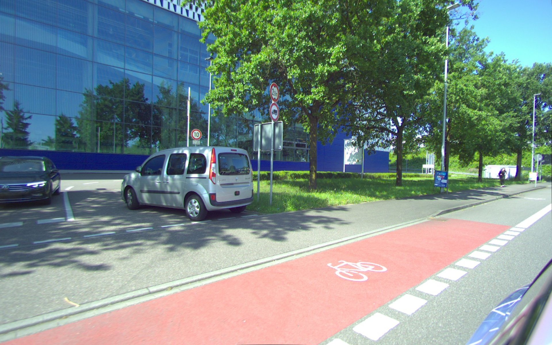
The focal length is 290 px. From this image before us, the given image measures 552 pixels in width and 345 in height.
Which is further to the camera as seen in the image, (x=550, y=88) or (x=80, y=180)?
(x=550, y=88)

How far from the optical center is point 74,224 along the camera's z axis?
6257 millimetres

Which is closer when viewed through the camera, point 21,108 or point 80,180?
point 80,180

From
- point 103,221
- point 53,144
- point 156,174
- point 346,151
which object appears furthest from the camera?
point 346,151

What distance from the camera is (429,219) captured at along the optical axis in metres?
8.57

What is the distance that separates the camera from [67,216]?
6.98 meters

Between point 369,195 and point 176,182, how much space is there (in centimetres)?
897

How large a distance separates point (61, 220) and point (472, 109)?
67.9 ft

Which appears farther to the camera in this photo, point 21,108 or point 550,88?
point 550,88

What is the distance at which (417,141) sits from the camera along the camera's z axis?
29764 mm

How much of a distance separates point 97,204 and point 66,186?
7.76m

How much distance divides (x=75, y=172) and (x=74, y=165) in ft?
5.05

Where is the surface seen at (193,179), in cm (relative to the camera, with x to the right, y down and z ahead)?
(-188, 24, 683)

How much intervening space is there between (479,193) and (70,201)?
20.3 m

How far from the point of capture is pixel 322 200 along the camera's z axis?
401 inches

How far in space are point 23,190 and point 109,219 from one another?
3619 mm

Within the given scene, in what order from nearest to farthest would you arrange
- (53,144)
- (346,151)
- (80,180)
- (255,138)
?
(255,138), (80,180), (53,144), (346,151)

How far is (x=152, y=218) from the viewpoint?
22.9 ft

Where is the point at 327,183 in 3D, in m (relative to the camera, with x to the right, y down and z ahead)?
(4.07, 1.04, 21.04)

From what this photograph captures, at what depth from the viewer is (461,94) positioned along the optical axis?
17.6 meters

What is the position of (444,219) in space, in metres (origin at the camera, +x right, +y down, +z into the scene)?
(5.16, 1.46, 8.54)

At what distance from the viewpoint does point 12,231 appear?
5.46m

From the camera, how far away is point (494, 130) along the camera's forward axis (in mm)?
23992
